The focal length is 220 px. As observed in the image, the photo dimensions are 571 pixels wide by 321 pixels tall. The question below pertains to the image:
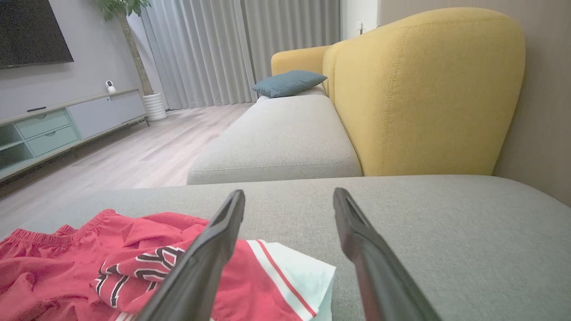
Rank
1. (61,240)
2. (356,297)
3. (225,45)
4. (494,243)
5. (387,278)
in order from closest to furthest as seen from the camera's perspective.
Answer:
(387,278), (356,297), (494,243), (61,240), (225,45)

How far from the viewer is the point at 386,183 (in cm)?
43.5

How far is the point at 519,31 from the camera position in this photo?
408 millimetres

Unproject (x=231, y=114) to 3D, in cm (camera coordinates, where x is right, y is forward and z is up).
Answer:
(-75.2, 304.3, 89.0)

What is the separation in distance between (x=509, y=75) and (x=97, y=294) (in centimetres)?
77.2

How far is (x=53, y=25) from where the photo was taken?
200.6 cm

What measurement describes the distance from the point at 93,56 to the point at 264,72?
2.24m

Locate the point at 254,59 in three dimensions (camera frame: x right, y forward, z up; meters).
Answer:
(-0.510, 3.489, 1.904)

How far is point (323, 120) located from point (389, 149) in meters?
0.45

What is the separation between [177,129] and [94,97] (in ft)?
2.76

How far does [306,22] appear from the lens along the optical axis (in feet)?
10.43

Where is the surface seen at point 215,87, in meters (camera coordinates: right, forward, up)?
(-1.210, 3.738, 1.555)

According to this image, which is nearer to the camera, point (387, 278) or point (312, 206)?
point (387, 278)

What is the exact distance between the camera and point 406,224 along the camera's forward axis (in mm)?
318

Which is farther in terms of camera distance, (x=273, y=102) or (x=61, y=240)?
(x=273, y=102)

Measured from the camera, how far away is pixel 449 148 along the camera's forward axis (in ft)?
1.68

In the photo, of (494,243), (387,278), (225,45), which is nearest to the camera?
(387,278)

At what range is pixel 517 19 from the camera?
0.44m

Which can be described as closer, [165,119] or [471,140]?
[471,140]

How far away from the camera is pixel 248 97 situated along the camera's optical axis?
12.354 ft

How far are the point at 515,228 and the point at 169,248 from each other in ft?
1.47

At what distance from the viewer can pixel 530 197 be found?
36.2 cm

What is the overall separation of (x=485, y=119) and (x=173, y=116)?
374.8cm
